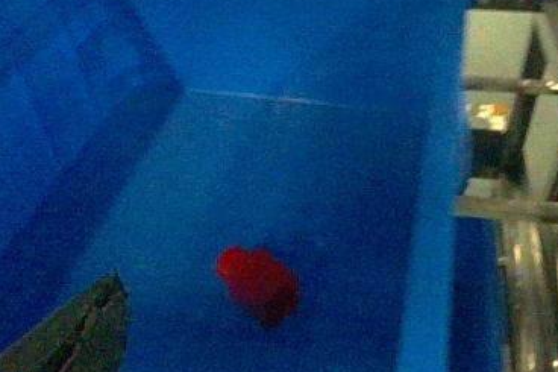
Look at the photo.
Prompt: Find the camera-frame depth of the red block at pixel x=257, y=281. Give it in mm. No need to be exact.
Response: 392 mm

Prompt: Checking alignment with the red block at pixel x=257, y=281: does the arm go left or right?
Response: left

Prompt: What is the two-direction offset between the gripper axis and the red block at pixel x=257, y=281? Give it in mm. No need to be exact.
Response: 56 mm left, 193 mm down

